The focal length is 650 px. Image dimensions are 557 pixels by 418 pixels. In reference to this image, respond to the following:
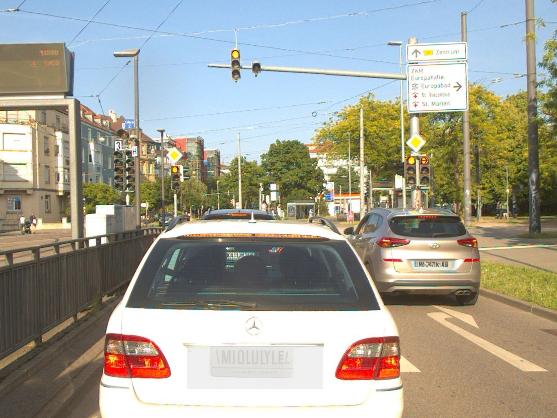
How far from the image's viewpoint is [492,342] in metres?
8.00

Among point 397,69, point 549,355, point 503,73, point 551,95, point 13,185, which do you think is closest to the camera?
point 549,355

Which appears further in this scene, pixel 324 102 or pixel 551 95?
pixel 324 102

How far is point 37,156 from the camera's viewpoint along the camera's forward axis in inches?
2945

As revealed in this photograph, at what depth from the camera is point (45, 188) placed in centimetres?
7678

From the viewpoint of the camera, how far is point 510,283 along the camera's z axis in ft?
42.9

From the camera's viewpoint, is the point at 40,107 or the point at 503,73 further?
the point at 503,73

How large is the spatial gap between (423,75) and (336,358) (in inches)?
669

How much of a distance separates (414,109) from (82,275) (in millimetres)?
13456

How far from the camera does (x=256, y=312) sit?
3.28 m

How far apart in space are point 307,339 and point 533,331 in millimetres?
6477

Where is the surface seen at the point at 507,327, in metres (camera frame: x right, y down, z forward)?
(3.20, 1.58, 9.15)

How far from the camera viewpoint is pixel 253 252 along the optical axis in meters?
3.54

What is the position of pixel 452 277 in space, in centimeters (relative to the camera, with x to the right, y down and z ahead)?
(280, 105, 1053)

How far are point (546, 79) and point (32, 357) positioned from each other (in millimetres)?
25949

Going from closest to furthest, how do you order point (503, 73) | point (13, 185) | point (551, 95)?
point (551, 95) < point (503, 73) < point (13, 185)

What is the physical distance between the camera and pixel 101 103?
2487 cm

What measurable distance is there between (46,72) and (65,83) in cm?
27

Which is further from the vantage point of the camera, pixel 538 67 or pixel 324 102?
pixel 324 102

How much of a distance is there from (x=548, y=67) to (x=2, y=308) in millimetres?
24851

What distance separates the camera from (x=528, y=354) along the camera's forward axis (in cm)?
739

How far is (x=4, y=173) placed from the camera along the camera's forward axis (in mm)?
72173

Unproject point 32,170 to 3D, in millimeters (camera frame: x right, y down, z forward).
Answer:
(-28531, -4238, 73873)
